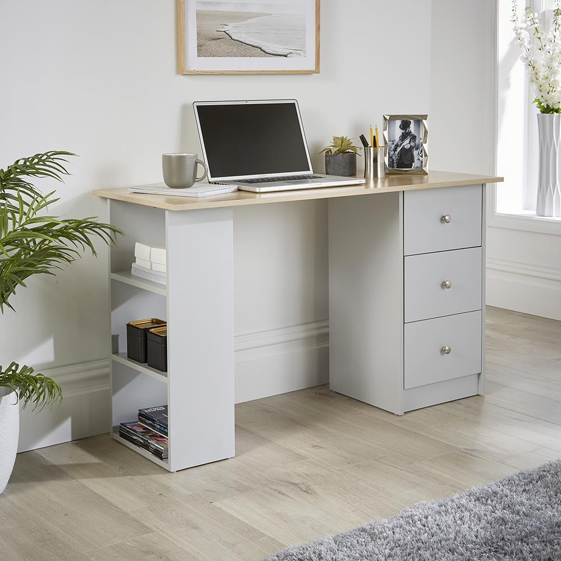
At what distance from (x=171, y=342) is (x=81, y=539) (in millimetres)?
600

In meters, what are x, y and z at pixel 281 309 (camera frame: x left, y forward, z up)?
(0.00, 3.13, -0.11)

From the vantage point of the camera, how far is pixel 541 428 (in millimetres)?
2717

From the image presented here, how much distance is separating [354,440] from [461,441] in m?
0.34

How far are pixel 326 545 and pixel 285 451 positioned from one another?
2.15ft

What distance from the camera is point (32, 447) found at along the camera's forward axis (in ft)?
8.54

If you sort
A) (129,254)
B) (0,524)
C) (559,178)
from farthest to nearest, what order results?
(559,178)
(129,254)
(0,524)

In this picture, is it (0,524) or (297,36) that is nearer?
(0,524)

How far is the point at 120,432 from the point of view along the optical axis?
8.73 ft

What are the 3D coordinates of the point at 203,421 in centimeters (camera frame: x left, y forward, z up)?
(23, 245, -42)

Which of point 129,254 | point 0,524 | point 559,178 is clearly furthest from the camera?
point 559,178

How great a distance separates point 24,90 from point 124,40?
0.37m

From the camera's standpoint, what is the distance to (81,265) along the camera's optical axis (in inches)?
104

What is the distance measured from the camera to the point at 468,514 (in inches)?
80.8

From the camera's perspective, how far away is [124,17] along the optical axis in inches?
103

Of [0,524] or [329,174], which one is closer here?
[0,524]

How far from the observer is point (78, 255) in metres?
2.62

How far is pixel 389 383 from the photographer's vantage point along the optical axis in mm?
2889

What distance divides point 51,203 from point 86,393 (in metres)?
0.64

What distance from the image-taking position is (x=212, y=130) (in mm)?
2746

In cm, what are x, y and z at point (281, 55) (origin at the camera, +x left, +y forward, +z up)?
(0, 295, 81)

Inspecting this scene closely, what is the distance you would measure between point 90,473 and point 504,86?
10.4ft

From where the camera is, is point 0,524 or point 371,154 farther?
point 371,154
